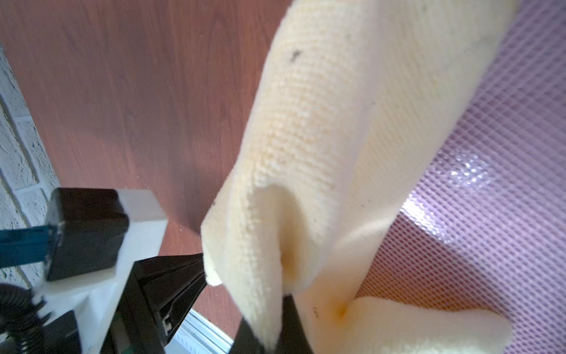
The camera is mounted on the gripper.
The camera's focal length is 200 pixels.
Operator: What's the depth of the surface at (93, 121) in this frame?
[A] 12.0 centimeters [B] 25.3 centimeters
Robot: B
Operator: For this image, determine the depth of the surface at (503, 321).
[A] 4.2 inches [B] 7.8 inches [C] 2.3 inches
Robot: A
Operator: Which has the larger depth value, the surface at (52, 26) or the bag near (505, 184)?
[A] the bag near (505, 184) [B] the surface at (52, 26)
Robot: B
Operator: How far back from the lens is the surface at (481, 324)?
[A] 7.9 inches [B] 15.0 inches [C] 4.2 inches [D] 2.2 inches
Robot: C
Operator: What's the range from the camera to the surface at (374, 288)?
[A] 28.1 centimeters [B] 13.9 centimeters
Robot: B
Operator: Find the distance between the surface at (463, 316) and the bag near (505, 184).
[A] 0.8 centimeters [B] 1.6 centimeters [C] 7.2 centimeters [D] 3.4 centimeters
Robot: C
